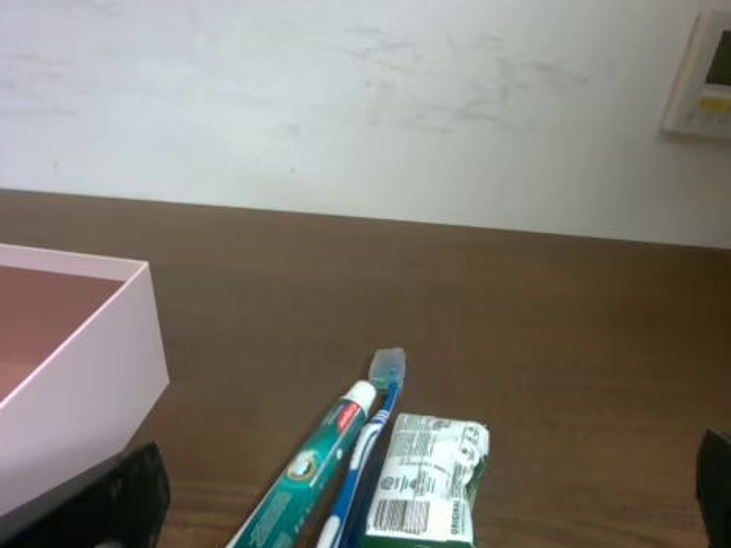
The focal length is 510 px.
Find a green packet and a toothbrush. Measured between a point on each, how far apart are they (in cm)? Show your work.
Green packet: pixel (418, 536), depth ≈ 23.2 cm
Toothbrush: pixel (386, 377), depth ≈ 35.3 cm
Offset across the image ≈ 5.4 cm
Depth offset = 35.3 − 23.2 = 12.1 cm
Distance = √(offset across the image² + depth offset²) = √(5.4² + 12.1²) = 13.3 cm
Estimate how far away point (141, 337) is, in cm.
30.7
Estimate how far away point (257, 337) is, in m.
0.400
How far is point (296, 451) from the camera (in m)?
0.309
